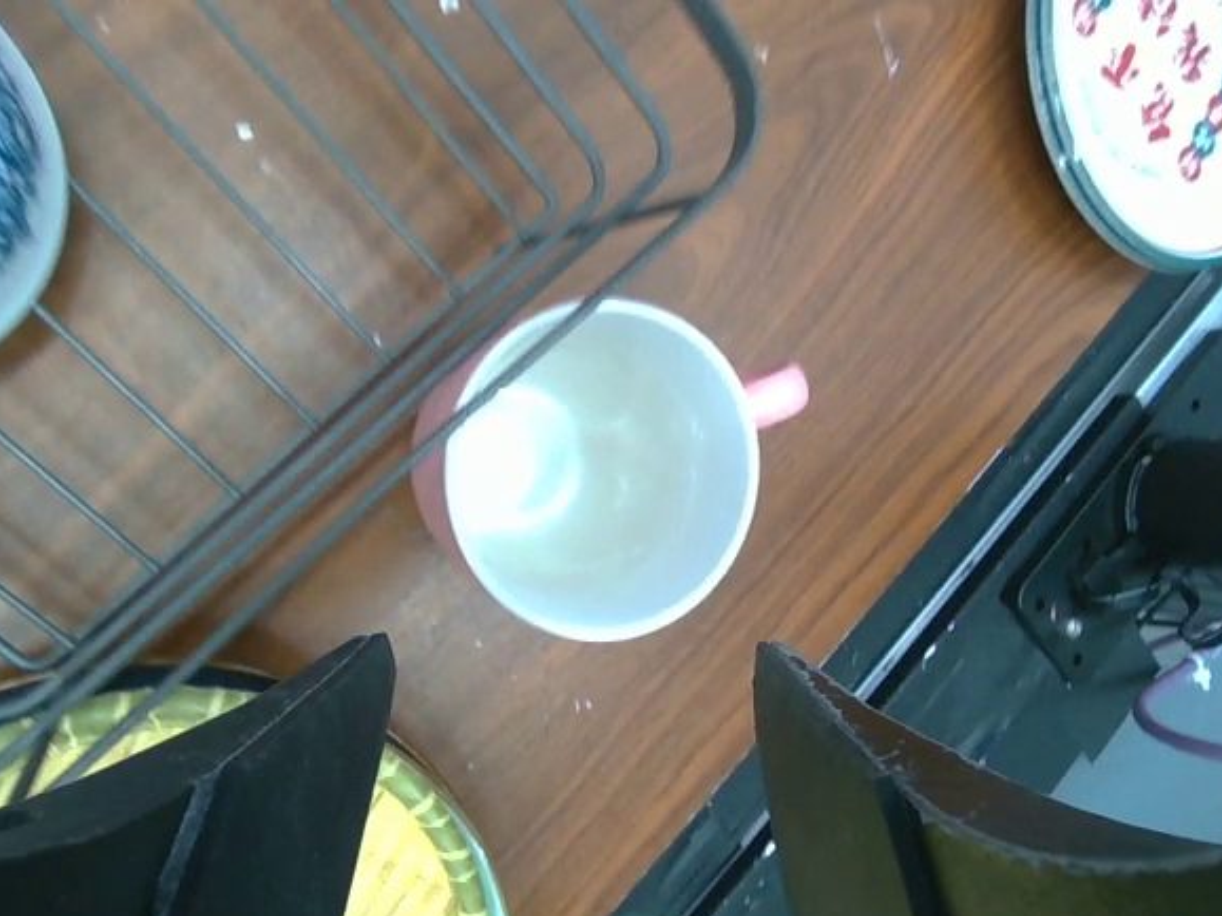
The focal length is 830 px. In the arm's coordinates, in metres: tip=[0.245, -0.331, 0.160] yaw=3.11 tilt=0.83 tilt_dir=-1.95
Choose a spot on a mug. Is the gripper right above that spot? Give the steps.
Mug: pixel (602, 471)
Where the gripper would land: (506, 604)
Gap right in the picture ≈ 0.053 m
Gap up in the picture ≈ 0.029 m
Picture right, in the arm's axes = (cos(yaw), sin(yaw)) = (cos(3.11), sin(3.11)) = (-1.000, 0.032)
Picture up, in the arm's axes = (-sin(yaw), cos(yaw)) = (-0.032, -1.000)
Move = gap right × picture right + gap up × picture up = 0.053 × (-1.000, 0.032) + 0.029 × (-0.032, -1.000) = (-0.054, -0.027) m
New position = tip + move = (0.245, -0.331) + (-0.054, -0.027) = (0.191, -0.358) m
Distance to move = √((-0.054)² + (-0.027)²) = 0.060 m
Lined up (within 0.02 m)? 0.060 ≥ 0.02, so no
